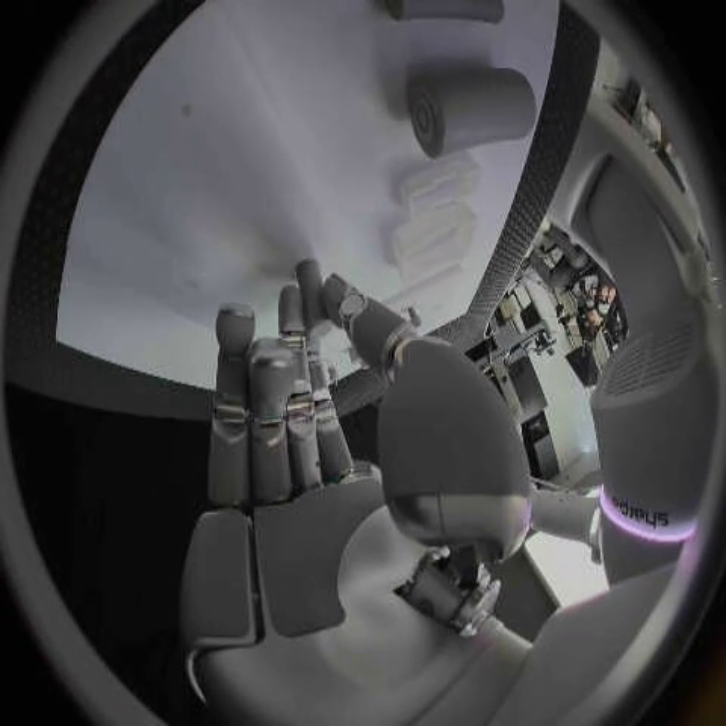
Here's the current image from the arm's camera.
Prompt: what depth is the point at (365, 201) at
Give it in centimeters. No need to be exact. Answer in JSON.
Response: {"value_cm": 11}

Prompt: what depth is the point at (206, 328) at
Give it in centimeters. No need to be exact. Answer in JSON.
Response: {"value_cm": 15}

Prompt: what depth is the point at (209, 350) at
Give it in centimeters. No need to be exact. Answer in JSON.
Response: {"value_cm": 17}

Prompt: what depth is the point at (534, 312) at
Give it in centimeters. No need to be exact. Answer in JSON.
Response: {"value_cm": 106}

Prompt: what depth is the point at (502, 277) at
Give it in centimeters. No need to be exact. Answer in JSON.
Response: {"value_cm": 28}

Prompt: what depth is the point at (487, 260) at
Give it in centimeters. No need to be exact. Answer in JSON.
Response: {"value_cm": 22}

